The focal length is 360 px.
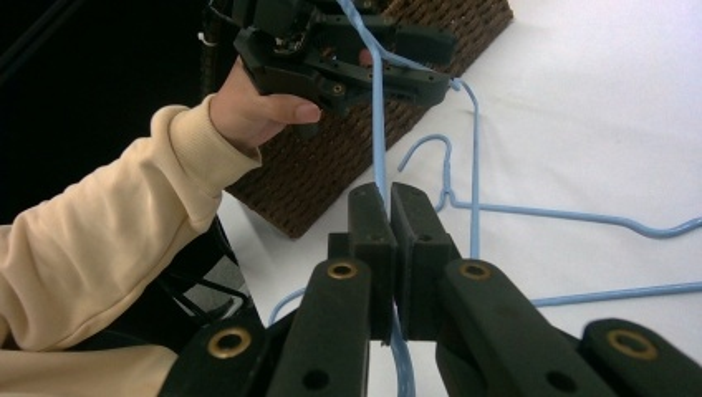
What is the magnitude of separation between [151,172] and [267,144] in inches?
4.18

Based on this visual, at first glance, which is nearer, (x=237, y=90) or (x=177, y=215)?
(x=237, y=90)

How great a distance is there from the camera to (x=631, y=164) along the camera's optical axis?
0.255m

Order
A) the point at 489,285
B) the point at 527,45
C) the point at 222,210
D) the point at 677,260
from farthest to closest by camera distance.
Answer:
the point at 222,210 > the point at 527,45 > the point at 677,260 > the point at 489,285

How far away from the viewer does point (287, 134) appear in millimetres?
364

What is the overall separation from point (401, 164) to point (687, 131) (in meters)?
0.231

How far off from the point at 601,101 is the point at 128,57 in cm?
98.0

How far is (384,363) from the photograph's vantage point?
281mm

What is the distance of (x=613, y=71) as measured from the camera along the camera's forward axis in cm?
30.8

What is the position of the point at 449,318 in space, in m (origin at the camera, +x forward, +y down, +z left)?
(0.071, 0.024, -0.020)

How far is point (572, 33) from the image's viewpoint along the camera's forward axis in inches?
14.15

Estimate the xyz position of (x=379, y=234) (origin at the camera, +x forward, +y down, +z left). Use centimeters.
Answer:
(8.3, 0.8, -0.7)

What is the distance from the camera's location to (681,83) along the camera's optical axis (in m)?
0.268

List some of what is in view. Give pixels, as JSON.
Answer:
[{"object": "wire", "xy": [381, 157]}]

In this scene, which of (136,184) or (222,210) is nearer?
(136,184)

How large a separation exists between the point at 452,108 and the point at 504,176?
121 millimetres

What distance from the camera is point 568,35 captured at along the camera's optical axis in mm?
361

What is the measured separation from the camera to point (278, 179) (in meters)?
0.382
